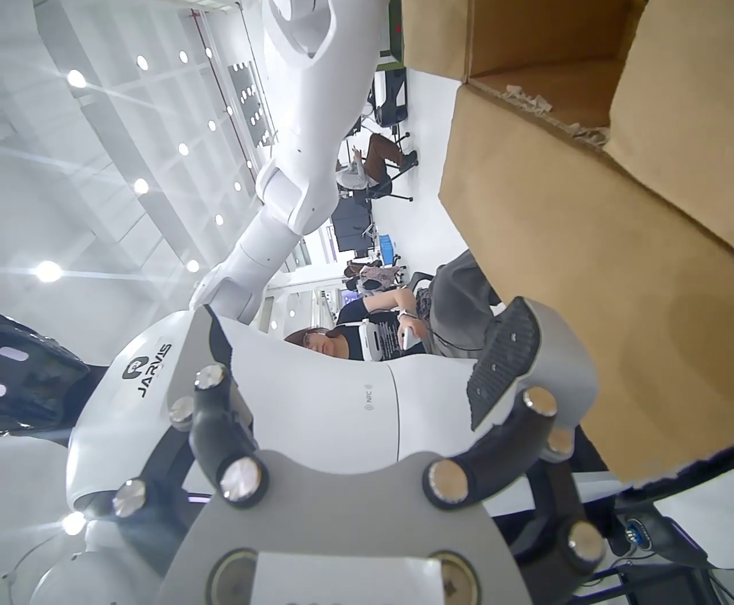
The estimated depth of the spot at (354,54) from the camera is 0.2 meters.
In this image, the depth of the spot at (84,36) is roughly 3.3 meters.
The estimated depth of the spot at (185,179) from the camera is 4.9 meters.
